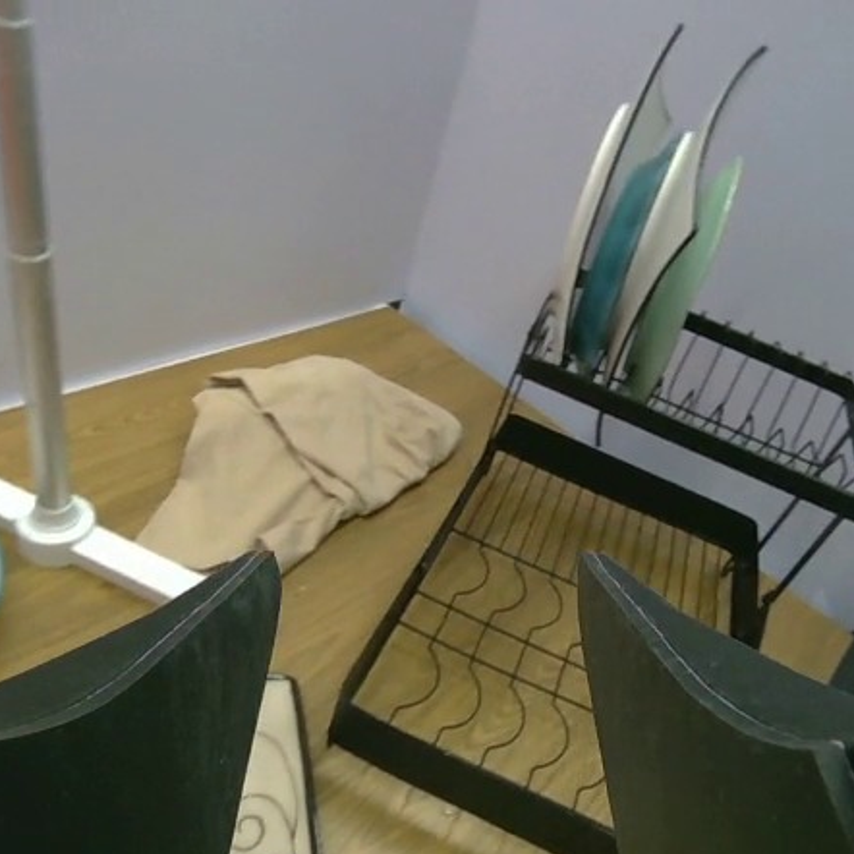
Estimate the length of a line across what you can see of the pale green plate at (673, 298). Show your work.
Real span ≈ 16.4 cm
Edge pixels: (630, 394), (731, 164)
Apparent span = √((731 - 630)² + (394 - 164)²) = 251 px
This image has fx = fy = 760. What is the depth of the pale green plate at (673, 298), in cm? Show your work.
Distance from the camera = focal length · real span / apparent span = 760 · 16.4 / 251 = 49.7 cm
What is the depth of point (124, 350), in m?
0.776
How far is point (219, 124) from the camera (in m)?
0.708
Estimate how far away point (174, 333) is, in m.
0.810
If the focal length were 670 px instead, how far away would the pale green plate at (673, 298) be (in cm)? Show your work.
Distance from the camera = focal length · real span / apparent span = 670 · 16.4 / 251 = 43.8 cm
